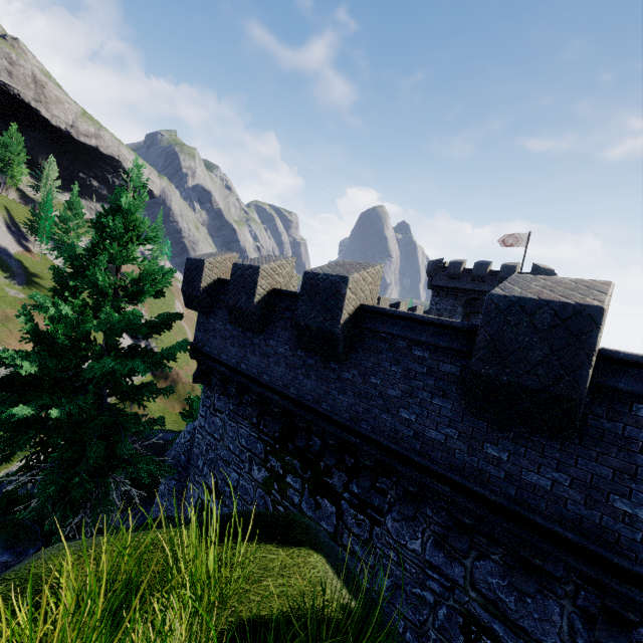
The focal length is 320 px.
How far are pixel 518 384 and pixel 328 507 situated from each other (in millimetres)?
5479

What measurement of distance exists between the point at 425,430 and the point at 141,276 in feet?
28.9

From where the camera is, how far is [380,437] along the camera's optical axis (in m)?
6.30

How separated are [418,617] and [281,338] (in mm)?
6381

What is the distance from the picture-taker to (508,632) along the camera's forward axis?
513 centimetres

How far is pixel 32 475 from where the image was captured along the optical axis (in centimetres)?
1308

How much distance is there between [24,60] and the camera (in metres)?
56.8

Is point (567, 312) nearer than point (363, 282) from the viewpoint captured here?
Yes

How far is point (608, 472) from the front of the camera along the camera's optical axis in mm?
4145

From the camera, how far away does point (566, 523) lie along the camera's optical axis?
14.4 feet

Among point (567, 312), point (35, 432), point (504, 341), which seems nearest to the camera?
point (567, 312)

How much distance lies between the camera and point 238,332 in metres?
9.80

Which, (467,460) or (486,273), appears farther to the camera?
(486,273)

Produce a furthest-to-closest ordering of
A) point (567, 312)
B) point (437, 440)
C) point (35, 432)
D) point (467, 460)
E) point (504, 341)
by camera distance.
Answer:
point (35, 432) > point (437, 440) > point (467, 460) > point (504, 341) > point (567, 312)

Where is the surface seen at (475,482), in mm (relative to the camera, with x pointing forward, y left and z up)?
(5156, -2473, -2586)

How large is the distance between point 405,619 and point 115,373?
29.4 feet

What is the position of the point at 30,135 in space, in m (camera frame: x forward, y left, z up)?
(62.66, 56.68, 36.32)

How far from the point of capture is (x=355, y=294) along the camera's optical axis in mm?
6766

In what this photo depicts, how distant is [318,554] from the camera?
3547mm

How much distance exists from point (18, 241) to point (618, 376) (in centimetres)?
7404

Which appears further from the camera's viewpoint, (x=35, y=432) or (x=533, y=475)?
(x=35, y=432)

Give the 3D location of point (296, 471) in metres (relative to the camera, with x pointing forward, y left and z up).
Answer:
(8.45, 0.65, -3.95)

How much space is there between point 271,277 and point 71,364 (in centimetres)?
642
